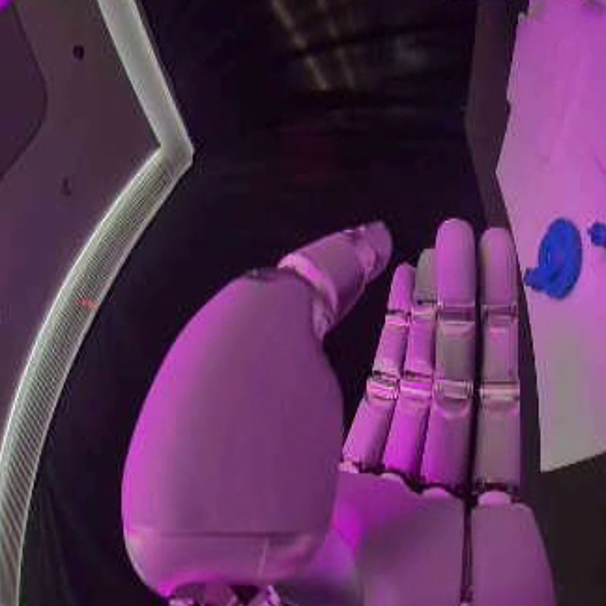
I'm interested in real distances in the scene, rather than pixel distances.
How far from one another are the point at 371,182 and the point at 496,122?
0.674 meters

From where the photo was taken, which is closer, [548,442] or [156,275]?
[548,442]

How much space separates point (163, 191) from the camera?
146.7cm

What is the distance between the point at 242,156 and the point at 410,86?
3.292ft

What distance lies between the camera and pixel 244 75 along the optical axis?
1.351 m

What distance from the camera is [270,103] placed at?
142.1 cm

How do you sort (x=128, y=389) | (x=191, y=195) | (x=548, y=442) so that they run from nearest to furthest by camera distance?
1. (x=548, y=442)
2. (x=128, y=389)
3. (x=191, y=195)

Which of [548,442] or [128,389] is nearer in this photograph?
[548,442]

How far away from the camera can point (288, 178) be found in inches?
46.62

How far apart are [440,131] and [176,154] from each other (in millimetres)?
1618

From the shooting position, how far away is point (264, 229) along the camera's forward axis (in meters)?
1.056

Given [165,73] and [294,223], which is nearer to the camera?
[294,223]

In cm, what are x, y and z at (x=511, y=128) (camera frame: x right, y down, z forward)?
(29.5, -21.3, 25.6)

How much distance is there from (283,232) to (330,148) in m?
0.474

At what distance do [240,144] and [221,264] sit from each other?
33.82 inches

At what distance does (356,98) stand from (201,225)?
3.244 feet

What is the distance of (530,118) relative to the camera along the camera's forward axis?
194 mm

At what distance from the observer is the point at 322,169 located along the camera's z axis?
1124mm

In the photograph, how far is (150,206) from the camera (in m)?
1.399

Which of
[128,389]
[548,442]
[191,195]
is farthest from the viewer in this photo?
[191,195]

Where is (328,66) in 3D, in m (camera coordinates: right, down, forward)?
(0.113, -1.049, 1.174)

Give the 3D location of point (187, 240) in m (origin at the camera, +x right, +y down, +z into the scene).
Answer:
(-0.572, -0.252, 1.183)

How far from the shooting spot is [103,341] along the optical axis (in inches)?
40.72
